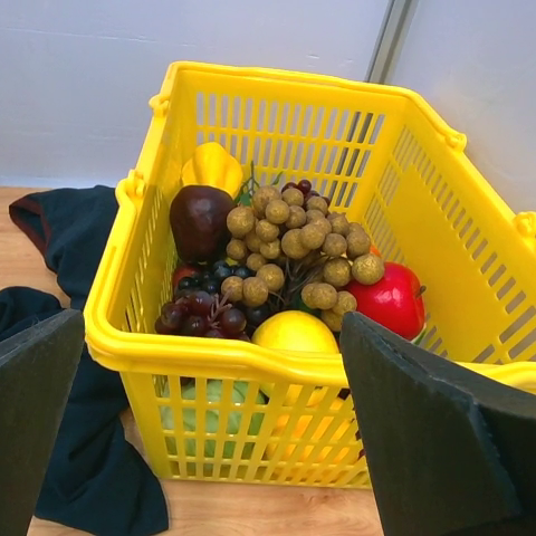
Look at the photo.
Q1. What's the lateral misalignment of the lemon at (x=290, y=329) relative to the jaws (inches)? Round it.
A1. 2 in right

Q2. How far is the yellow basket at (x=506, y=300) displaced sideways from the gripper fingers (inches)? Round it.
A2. 9 in right

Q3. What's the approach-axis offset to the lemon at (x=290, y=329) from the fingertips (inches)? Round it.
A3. 4 in

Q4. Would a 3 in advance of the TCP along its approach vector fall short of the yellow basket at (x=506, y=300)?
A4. yes

